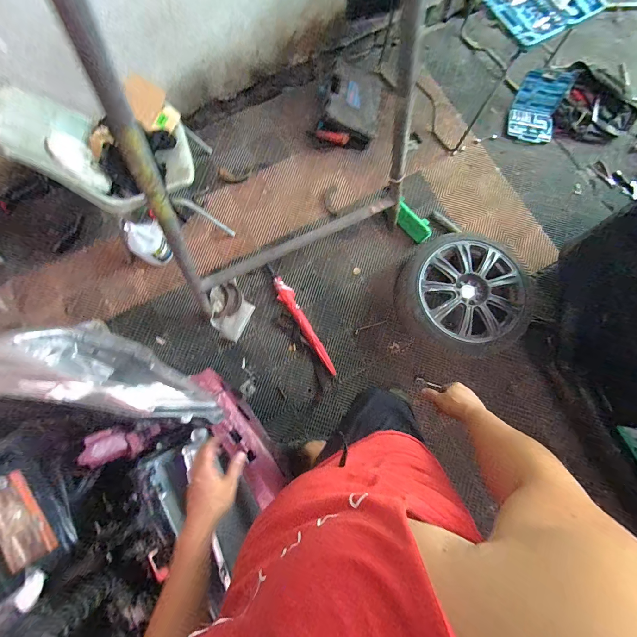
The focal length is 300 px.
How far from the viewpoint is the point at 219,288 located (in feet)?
4.990

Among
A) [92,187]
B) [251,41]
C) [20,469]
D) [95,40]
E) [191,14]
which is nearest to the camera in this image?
[95,40]

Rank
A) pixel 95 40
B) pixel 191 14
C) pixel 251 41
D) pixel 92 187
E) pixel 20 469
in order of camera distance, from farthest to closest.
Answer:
1. pixel 251 41
2. pixel 191 14
3. pixel 92 187
4. pixel 20 469
5. pixel 95 40

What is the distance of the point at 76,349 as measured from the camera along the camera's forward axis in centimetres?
84.4

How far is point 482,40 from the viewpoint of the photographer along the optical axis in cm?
187.9

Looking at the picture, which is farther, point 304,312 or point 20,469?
point 304,312

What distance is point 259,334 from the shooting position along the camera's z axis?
153.6 cm

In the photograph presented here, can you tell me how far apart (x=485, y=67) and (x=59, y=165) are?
7.922 feet

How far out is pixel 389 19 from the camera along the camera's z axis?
184.5 cm

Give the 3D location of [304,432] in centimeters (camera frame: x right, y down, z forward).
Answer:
(-6.4, 52.9, 141.4)

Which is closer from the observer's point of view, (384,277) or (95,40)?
(95,40)

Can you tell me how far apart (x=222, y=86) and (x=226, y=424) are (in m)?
1.923

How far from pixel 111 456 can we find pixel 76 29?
791 millimetres

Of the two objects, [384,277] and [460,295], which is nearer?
[460,295]

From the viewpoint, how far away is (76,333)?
33.09 inches

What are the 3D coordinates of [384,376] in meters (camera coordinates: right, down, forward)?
(0.333, 0.291, 1.522)

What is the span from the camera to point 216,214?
1.662 m

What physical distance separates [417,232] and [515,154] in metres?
0.854

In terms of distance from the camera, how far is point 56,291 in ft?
5.068

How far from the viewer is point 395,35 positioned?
1.895 m

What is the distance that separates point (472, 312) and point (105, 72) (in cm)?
138.7

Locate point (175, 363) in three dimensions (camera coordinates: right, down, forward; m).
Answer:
(-0.700, 0.221, 1.486)

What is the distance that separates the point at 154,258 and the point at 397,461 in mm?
1427
